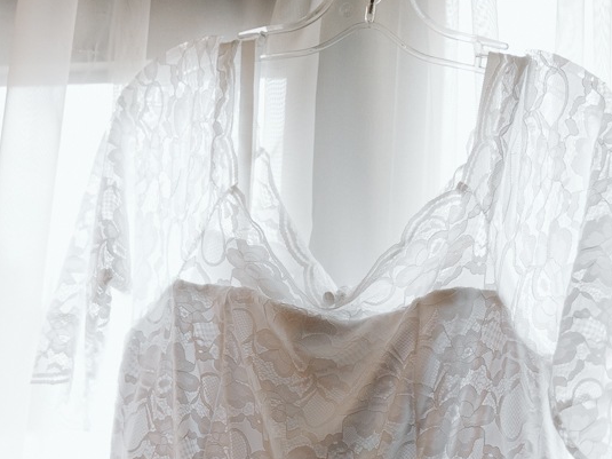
Compute the depth of the clear plastic hanger in camera coordinates. (Unit: meters) Tell me briefly.
The clear plastic hanger sits 1.57 m from the camera.

What depth would a depth sensor at the camera report for the spot at (252, 116) (meters)? Answer in a sentence.
The distance between the lens and the spot at (252, 116) is 1.48 m.

Of the two, the spot at (109, 58) and the spot at (284, 278), which one is farther back? Answer in a sentence.
Of the spot at (109, 58) and the spot at (284, 278), the one with the larger depth is the spot at (109, 58).

Say whether the spot at (606, 279) is located less than 0.9 m from the camera that shot this. Write 1 for yes and 0 for no.
0

Kindly provide the distance between the clear plastic hanger at pixel (375, 13) and the spot at (109, 58). (Unit: meters) Answer in a sentence.
The clear plastic hanger at pixel (375, 13) and the spot at (109, 58) are 0.33 m apart.

